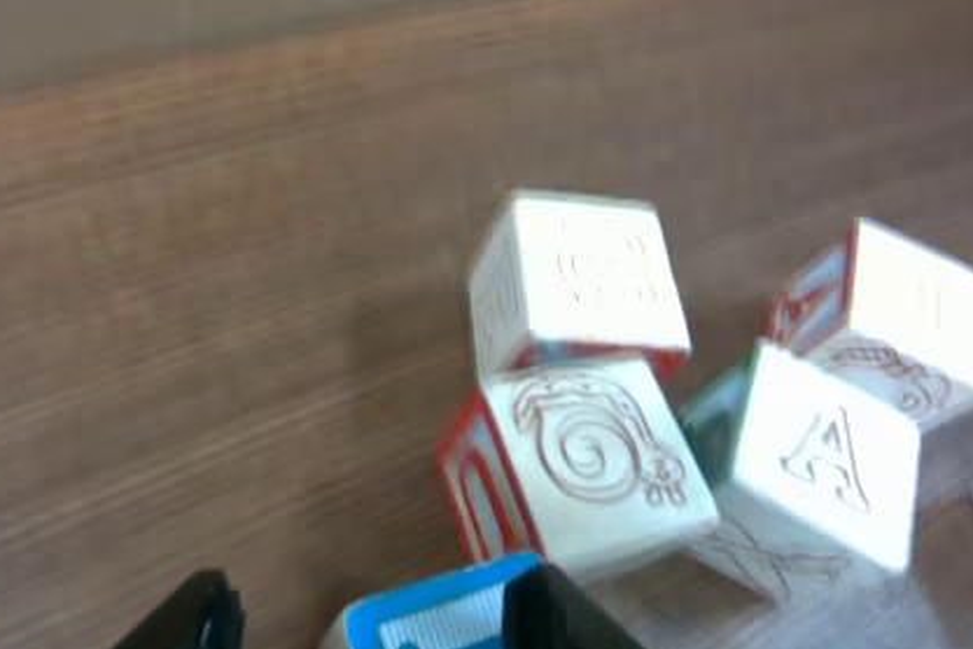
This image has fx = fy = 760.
If the image were rotated 90 degrees clockwise, would the red-lettered cube near column 575, row 486 be above or below the cream cube near column 885, row 313?

Above

Suppose the camera faces due south. Is the red-lettered cube near column 575, row 486 on the east or west side of the cream cube near column 885, row 313?

East

In a top-to-bottom list of what's in the photo, would the cream cube near column 885, row 313 be placed after the red-lettered cube near column 575, row 486?

No

Counting pixel rows from the top of the image, which of the red-lettered cube near column 575, row 486 or the cream cube near column 885, row 313 has the lower row index?

The cream cube

